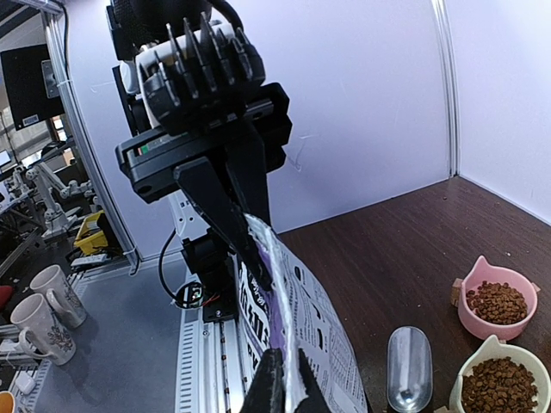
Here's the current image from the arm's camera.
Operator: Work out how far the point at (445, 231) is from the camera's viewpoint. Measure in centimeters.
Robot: Roughly 58.0 cm.
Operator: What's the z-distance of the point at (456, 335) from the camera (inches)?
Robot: Approximately 14.0 in.
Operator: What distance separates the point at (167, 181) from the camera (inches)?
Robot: It's 5.7 in away.
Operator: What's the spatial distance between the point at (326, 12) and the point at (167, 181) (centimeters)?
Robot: Around 66.4 cm.
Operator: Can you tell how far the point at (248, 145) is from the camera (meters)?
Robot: It's about 0.145 m away.
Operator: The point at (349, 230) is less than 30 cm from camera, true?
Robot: no
